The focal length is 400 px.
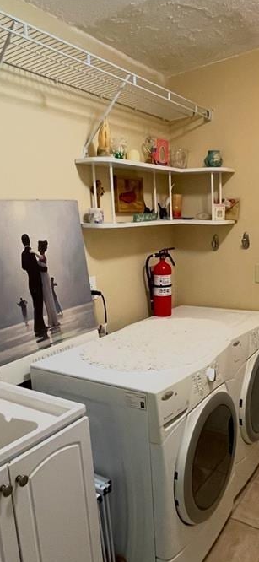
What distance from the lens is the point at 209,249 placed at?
252cm

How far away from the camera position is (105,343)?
69.9 inches

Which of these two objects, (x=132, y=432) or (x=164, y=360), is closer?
(x=132, y=432)

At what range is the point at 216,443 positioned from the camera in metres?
1.56

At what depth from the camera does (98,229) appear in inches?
81.7

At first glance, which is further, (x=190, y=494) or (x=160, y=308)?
(x=160, y=308)

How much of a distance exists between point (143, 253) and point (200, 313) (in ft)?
1.64

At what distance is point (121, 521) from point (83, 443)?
0.44 meters

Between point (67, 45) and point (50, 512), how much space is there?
5.24 ft

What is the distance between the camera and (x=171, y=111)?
2437 millimetres

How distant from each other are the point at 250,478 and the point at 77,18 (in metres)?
2.38

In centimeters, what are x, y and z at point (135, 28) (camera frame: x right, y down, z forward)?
(3, -114, 190)

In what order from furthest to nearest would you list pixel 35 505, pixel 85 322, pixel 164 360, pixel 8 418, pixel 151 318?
pixel 151 318
pixel 85 322
pixel 164 360
pixel 8 418
pixel 35 505

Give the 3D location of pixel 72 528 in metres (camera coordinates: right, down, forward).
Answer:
(-0.17, 0.74, 1.14)

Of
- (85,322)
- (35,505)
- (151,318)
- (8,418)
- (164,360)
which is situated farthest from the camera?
(151,318)

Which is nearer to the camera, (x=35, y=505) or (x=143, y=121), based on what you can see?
(x=35, y=505)

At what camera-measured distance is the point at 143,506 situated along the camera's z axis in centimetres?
131

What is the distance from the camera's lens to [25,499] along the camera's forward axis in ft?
3.33

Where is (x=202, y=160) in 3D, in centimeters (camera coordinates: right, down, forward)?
(45, -73, 248)

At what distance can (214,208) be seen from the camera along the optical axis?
2.30 metres

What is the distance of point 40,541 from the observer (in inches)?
41.4

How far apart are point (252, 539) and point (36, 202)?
1.73m

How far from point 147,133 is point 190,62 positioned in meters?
0.45
